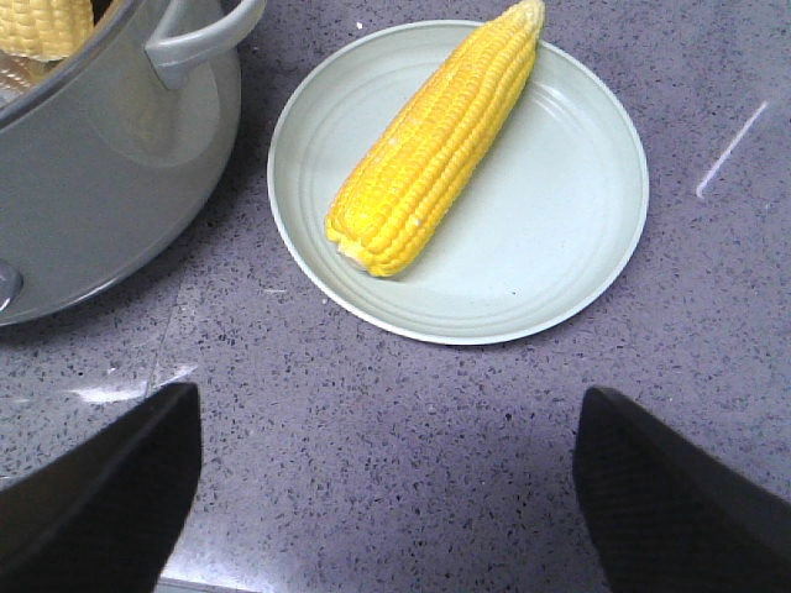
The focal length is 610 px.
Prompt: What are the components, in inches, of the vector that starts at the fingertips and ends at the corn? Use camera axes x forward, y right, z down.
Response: 6.5, -0.2, -2.4

